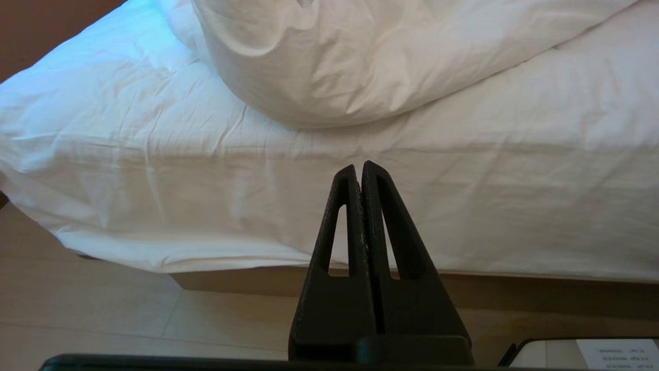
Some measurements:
Based on this photo, what's the distance between the spot at pixel (518, 178) and the spot at pixel (432, 211), in inches? Number only. 4
The spot at pixel (518, 178) vs the spot at pixel (219, 333), which is nearer the lens? spot at pixel (518, 178)
delta depth the spot at pixel (432, 211) vs the spot at pixel (256, 48), in inches? Number only. 6
I'm wondering how far the spot at pixel (219, 333) is from the spot at pixel (514, 237). [inches] Number only. 27
camera distance: the spot at pixel (514, 237) less than the spot at pixel (69, 336)? Return a boolean. True
